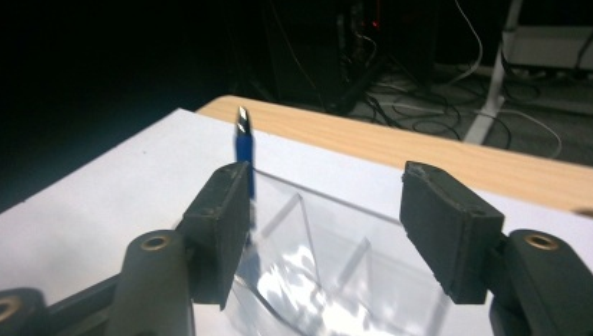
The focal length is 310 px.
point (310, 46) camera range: 5 ft
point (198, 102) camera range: 4 ft
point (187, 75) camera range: 4 ft
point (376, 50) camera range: 6 ft
